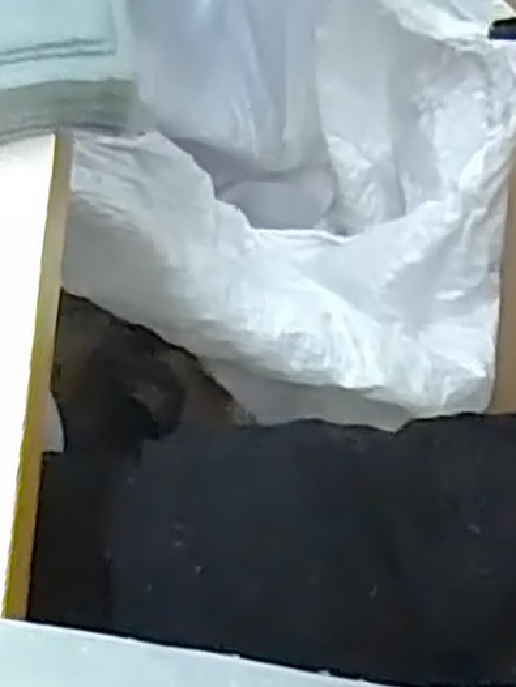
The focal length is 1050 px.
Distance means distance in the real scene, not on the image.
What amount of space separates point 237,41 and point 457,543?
1.645 ft

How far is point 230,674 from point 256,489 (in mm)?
172

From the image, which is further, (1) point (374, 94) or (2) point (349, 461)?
(1) point (374, 94)

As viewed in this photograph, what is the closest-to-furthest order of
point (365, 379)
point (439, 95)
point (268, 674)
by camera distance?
point (268, 674) → point (365, 379) → point (439, 95)

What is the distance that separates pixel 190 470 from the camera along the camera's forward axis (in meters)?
0.493

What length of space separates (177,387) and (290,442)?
54.2 centimetres

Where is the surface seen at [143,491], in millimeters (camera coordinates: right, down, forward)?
(-53, 67, 478)

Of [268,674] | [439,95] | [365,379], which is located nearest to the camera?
[268,674]

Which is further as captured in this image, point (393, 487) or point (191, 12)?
point (191, 12)

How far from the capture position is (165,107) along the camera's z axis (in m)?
0.719

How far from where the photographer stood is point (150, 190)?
68.4cm

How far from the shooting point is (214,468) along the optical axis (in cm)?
49.5

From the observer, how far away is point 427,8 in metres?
0.760

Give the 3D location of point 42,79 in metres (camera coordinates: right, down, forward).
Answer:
(-0.071, -0.087, 0.339)

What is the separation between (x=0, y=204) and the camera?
1.205 feet

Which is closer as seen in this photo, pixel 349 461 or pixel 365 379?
pixel 349 461

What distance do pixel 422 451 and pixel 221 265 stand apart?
0.767 feet

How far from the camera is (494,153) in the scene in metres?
0.760

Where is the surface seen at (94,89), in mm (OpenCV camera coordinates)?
(-56, -87, 352)

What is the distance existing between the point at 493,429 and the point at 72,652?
27.5 centimetres

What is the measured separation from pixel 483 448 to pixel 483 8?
16.08 inches

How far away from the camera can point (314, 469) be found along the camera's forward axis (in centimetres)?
49.5

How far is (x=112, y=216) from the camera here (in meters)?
0.627
